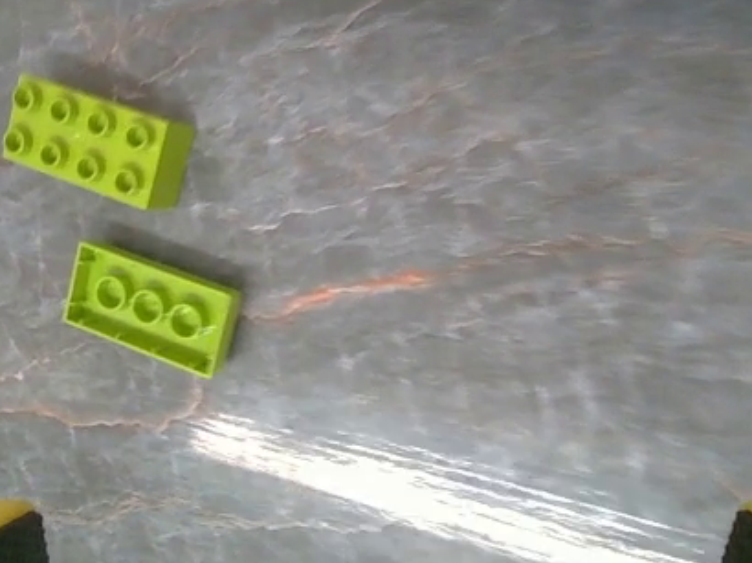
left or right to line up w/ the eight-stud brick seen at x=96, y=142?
Left.
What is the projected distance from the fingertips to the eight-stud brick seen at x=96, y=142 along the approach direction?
About 6.9 inches.
